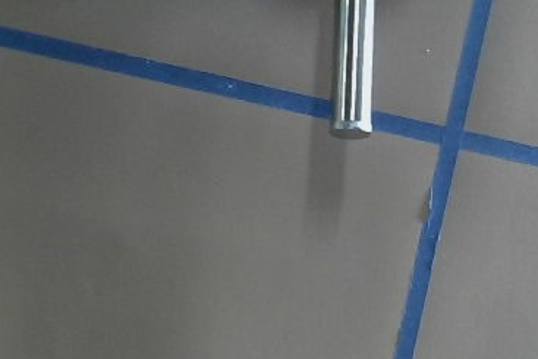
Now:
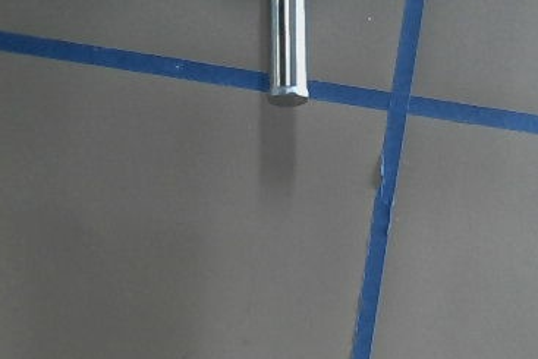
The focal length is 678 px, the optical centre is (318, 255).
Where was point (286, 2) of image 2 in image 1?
[355, 34]
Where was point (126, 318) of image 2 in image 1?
[162, 339]
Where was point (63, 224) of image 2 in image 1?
[104, 240]
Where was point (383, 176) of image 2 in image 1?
[431, 210]
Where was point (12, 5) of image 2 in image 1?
[65, 11]
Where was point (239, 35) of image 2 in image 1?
[295, 58]
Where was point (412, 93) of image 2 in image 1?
[466, 128]
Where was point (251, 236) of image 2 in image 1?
[294, 263]
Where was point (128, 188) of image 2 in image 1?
[172, 206]
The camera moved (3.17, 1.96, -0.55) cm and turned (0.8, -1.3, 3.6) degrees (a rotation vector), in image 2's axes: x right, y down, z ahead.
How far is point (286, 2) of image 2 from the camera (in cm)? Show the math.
In image 1: (355, 34)
Lens distortion: small
With the camera's turn undone = (355, 34) rotated by (-0.8, 1.3, -3.6) degrees = (357, 42)
Disparity in x = 357 - 286 = 71 px
Pixels from centre = 357 - 318 = 39 px
Depth = (focal length * move right - pixels from centre * move ahead) / disparity = (678 * 3.17 - 39 * (-0.55)) / 71 = (2149.26 - (-21.45)) / 71 = 2170.71 / 71 = 30.6 cm
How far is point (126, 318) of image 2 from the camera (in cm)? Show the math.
In image 1: (162, 339)
Lens distortion: small
With the camera's turn undone = (162, 339) rotated by (-0.8, 1.3, -3.6) degrees = (184, 357)
Disparity in x = 184 - 126 = 58 px
Pixels from centre = 184 - 318 = -134 px
Depth = (focal length * move right - pixels from centre * move ahead) / disparity = (678 * 3.17 - (-134) * (-0.55)) / 58 = (2149.26 - 73.7) / 58 = 2075.56 / 58 = 35.8 cm
